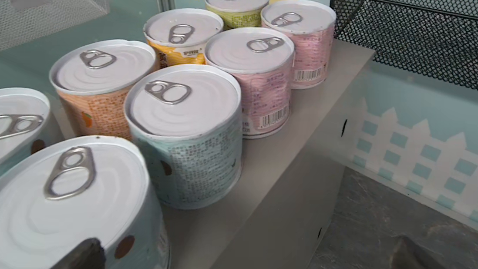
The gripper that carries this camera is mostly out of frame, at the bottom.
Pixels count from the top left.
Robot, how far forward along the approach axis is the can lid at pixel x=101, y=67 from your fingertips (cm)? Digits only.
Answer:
14.7
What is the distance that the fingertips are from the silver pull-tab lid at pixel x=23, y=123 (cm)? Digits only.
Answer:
15.7
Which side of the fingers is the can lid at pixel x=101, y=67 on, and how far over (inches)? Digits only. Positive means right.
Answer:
-4.3
